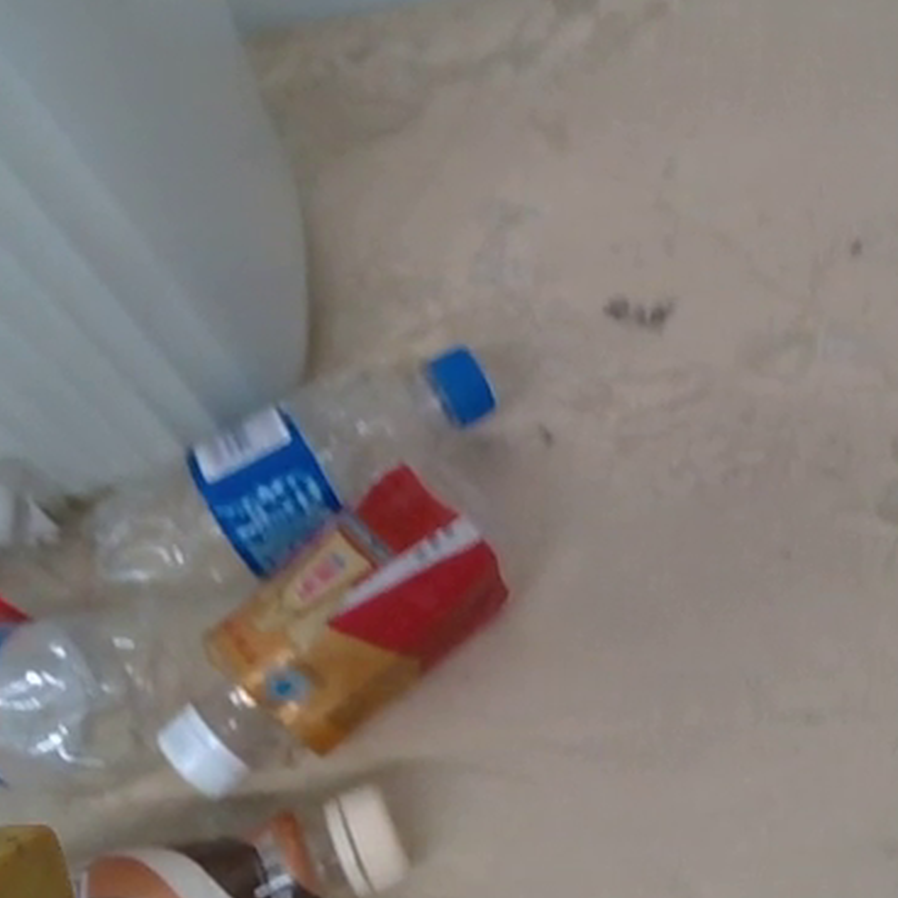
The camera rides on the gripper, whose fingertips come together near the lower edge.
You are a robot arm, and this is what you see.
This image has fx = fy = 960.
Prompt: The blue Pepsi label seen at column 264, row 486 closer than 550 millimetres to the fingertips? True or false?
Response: true

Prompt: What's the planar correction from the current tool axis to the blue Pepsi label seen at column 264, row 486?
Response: left 101 millimetres / down 67 millimetres

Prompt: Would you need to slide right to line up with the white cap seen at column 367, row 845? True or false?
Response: false

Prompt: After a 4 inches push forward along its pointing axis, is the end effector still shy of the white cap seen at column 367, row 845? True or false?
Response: true

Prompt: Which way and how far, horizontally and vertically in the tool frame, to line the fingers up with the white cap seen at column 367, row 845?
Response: left 55 millimetres / down 148 millimetres

